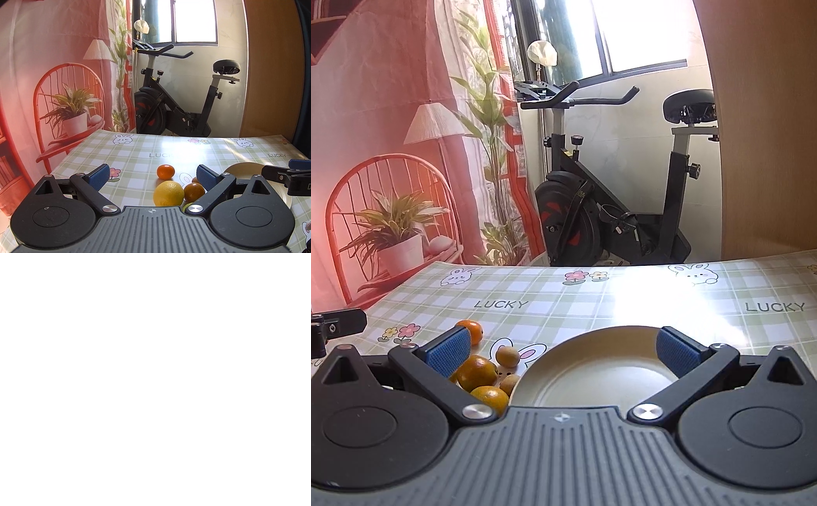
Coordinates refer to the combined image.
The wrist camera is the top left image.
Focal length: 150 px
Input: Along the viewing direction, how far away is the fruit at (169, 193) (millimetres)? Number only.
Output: 228
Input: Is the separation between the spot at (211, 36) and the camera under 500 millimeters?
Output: no
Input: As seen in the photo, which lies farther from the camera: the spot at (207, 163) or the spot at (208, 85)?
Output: spot at (208, 85)
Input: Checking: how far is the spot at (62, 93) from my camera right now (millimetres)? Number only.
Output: 508
